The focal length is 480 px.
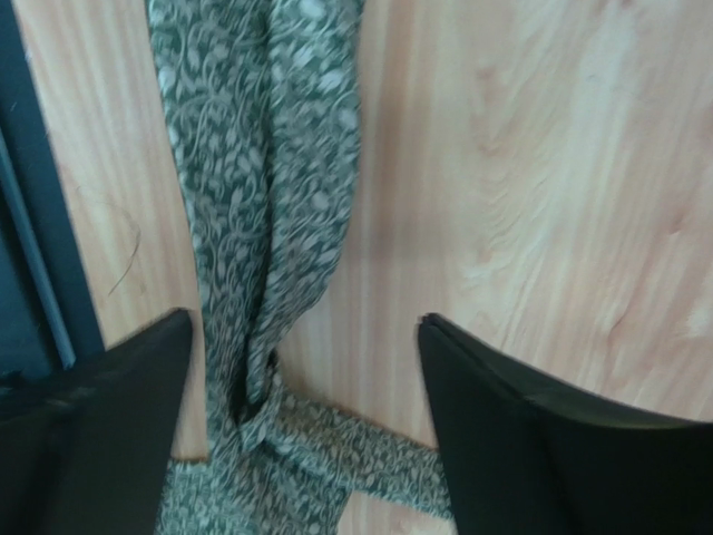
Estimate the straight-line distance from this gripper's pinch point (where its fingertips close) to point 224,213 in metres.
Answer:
0.047

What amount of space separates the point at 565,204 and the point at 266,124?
5.22 inches

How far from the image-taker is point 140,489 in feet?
0.327

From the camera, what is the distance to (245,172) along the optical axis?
0.536ft

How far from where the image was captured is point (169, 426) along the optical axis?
12.0 centimetres

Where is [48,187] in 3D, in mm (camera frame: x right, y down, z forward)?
(-117, -30, 169)

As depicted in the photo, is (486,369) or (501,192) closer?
(486,369)

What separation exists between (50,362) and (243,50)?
0.529 feet

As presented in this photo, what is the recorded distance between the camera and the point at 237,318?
7.14 inches

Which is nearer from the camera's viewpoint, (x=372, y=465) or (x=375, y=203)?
(x=375, y=203)

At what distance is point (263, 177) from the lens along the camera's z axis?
16.9 cm

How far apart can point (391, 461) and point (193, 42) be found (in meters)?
0.226

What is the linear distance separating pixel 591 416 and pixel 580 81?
0.158 m

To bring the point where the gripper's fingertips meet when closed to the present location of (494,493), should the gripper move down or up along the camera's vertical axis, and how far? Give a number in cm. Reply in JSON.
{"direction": "down", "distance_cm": 2.5}

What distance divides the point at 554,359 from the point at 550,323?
25 millimetres

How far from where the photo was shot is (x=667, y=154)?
0.698 feet

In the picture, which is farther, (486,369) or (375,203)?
(375,203)

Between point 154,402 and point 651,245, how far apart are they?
0.742 feet

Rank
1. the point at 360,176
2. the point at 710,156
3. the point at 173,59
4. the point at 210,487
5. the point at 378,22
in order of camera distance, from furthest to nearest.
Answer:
the point at 210,487
the point at 710,156
the point at 360,176
the point at 378,22
the point at 173,59

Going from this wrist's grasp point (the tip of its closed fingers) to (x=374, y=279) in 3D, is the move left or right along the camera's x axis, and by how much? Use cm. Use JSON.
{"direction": "right", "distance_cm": 2.4}

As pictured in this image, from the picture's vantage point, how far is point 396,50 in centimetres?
17.1

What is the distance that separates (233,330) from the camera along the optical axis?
0.181m

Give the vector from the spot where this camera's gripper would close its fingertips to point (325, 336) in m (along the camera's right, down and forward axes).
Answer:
(0.002, 0.016, 0.078)

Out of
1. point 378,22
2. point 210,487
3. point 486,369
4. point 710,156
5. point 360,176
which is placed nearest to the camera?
point 486,369

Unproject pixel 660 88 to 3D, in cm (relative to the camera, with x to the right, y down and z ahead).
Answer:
(11.7, -6.9, 19.8)

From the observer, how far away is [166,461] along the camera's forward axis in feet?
0.388

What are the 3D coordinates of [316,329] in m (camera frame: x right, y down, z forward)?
(-0.019, 0.029, 0.224)
